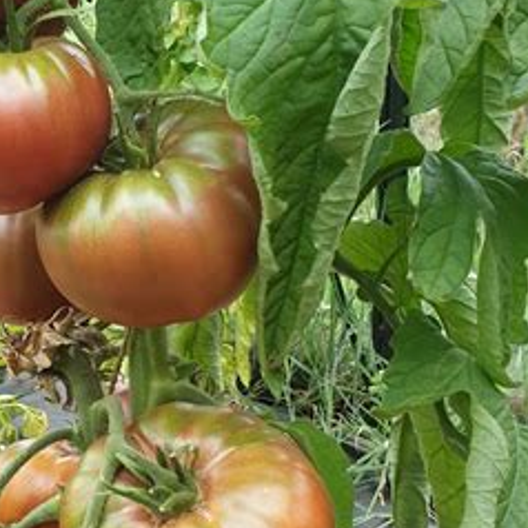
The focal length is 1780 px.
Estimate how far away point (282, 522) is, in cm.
56.2
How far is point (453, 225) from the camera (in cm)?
59.6
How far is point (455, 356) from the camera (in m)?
0.612
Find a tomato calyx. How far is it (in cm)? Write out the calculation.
Pixel: (156, 482)
Endpoints: (116, 458), (196, 502)
Size in the image = sqrt((196 - 116)**2 + (502 - 458)**2) = 91 px
Real size ~ 3.0 cm
Distance from the camera = focal length * real size / size in the image = 1780 * 3.0 / 91 = 58.7 cm
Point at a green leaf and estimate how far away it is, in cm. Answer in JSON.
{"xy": [309, 54], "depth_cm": 51.6}
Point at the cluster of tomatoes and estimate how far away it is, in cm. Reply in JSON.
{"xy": [41, 258], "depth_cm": 61.0}
